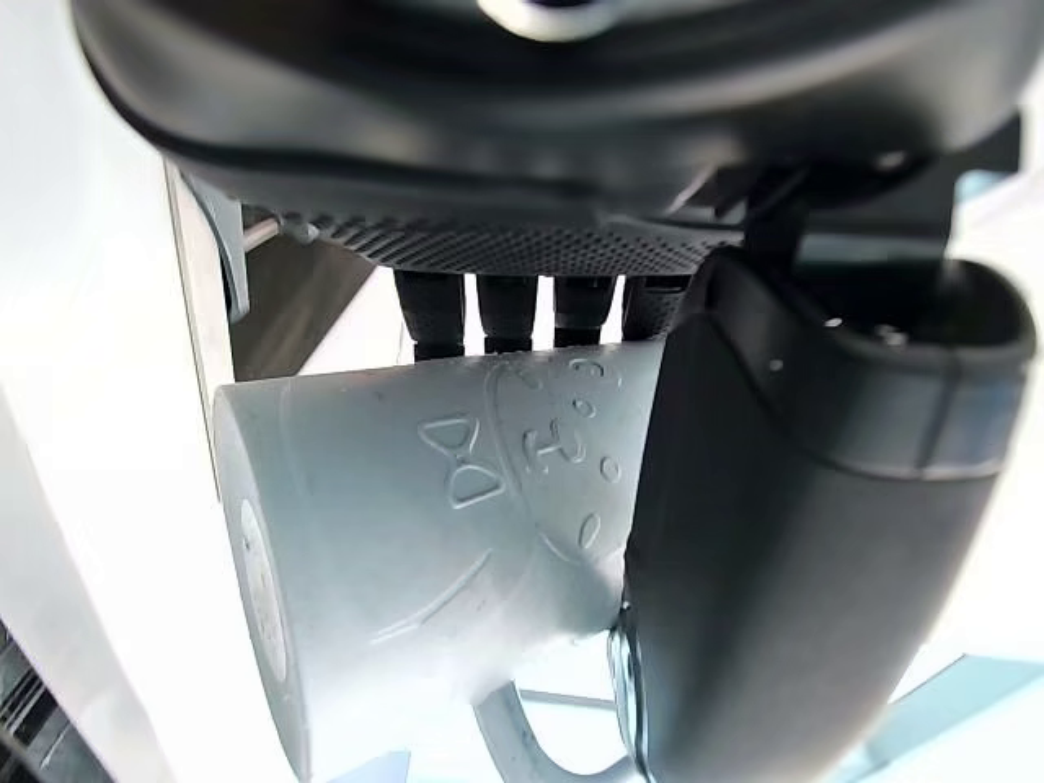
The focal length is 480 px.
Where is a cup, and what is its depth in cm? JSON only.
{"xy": [408, 586], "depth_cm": 7.9}
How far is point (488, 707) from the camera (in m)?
0.09
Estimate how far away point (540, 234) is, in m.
0.07
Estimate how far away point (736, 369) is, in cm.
5.3
